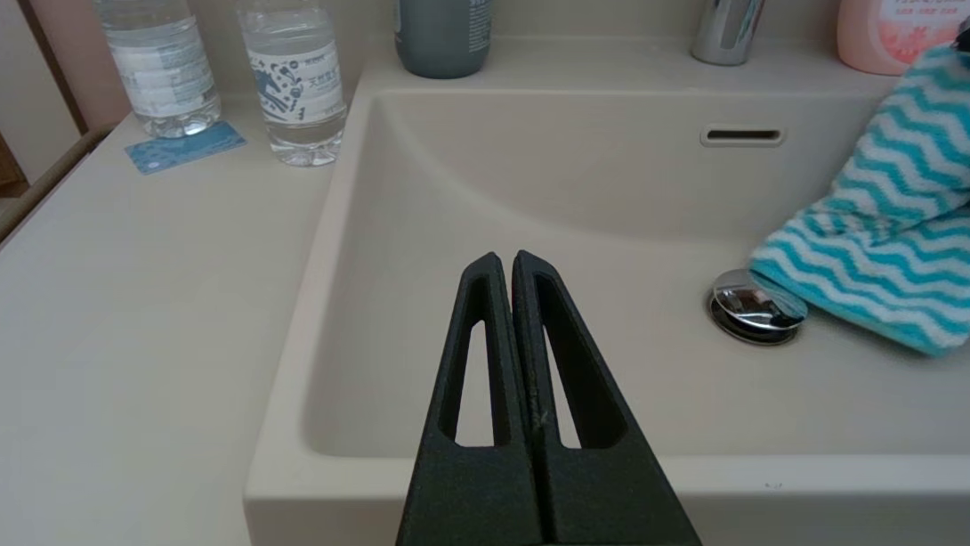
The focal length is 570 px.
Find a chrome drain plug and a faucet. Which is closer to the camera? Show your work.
Chrome drain plug: at (757, 311), depth ≈ 41.4 cm
Faucet: at (733, 46), depth ≈ 46.5 cm
Comparison: 41.4 < 46.5
Closer to the camera: chrome drain plug
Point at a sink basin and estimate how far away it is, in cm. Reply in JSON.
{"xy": [622, 173], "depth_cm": 46.5}
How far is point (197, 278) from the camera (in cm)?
35.7
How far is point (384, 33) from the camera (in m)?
0.511
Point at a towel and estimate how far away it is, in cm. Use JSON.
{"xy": [900, 253], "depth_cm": 39.6}
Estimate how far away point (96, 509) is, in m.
0.249
